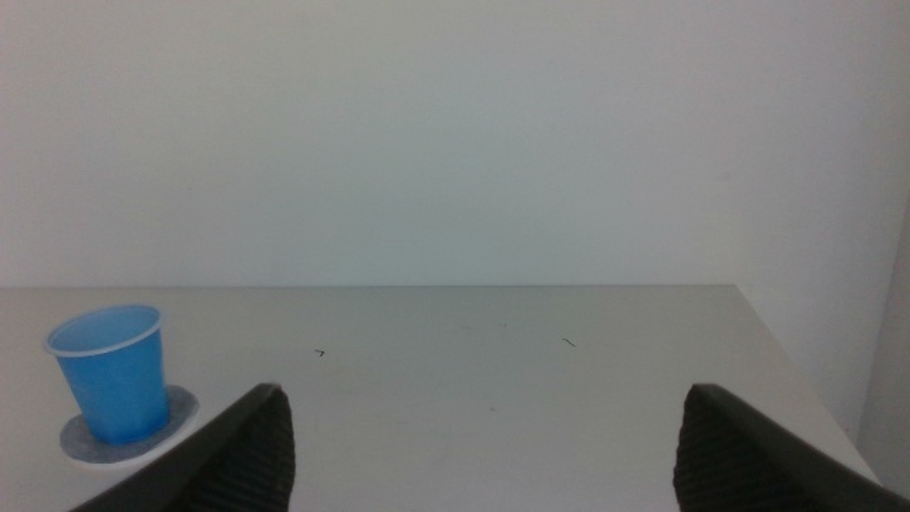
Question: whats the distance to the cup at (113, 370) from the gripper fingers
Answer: Distance is 357 millimetres.

